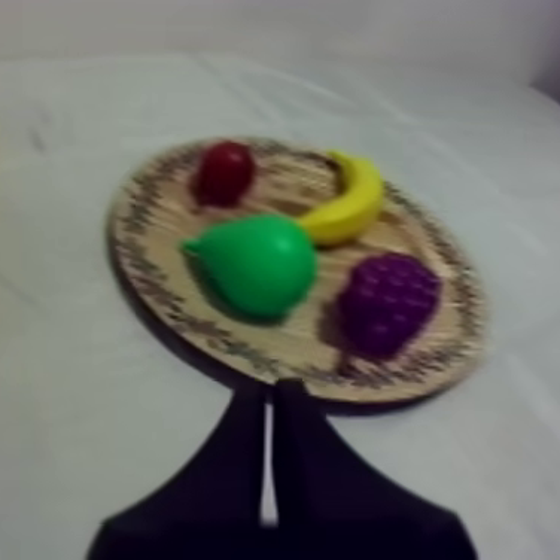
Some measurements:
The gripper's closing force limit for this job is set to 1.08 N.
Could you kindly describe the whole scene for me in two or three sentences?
A round tan plate with a dark leafy pattern around its rim sits on a whitish surface. On it are a small red item, a yellow banana, a green pear-shaped item and a purple bunch of grapes. The dark jaws of a gripper reach in from the bottom of the photo.
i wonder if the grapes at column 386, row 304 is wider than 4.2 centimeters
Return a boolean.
True
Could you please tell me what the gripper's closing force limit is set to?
1.08 N
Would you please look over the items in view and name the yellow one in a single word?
Banana
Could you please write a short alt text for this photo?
A gripper points toward a round, patterned plate holding four colourful toy-like fruits on a pale surface.
